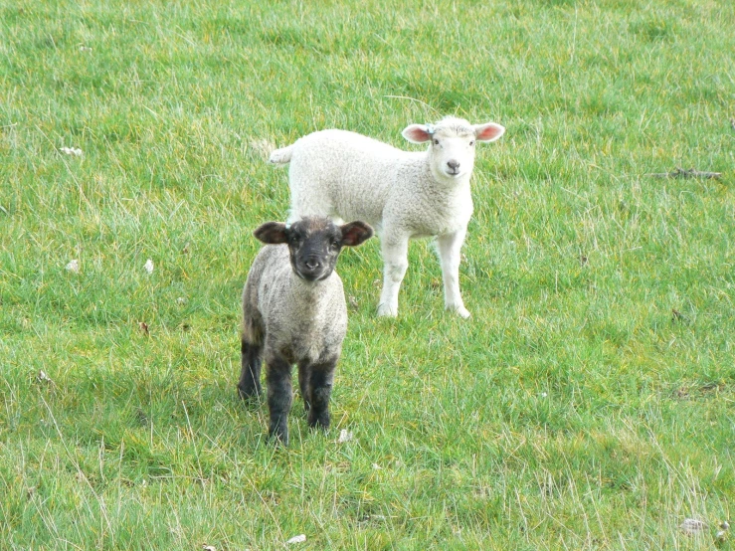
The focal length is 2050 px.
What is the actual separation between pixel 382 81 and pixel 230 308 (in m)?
6.98

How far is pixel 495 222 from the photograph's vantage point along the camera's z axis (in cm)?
1639

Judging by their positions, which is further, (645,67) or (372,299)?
(645,67)

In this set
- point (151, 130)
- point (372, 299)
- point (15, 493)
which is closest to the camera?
point (15, 493)

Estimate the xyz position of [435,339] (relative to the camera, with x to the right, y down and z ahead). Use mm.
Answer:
(431, 409, 13102)

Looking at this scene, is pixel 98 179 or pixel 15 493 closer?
pixel 15 493

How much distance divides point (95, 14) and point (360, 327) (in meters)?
10.1

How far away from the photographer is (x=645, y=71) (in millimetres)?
21703

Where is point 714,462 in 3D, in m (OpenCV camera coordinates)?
(1.70, 0.92, 10.05)

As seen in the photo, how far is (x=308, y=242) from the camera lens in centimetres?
1019

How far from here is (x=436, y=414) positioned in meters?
11.2

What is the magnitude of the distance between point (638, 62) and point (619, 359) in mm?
10037

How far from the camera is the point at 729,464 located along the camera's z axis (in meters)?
10.0

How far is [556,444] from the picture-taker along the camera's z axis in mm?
10437

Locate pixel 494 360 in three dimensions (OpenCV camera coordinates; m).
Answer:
(0.78, 0.52, 12.59)

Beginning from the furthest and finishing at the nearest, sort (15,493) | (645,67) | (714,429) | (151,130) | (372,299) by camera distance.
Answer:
(645,67) > (151,130) > (372,299) > (714,429) > (15,493)

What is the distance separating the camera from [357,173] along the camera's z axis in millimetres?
15031

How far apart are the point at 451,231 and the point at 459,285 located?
612 millimetres

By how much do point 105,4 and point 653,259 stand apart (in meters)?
9.88

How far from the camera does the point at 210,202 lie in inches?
654

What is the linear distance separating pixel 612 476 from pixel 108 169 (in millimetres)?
8166

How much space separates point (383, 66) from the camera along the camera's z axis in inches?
824

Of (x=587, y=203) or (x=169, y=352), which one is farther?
(x=587, y=203)
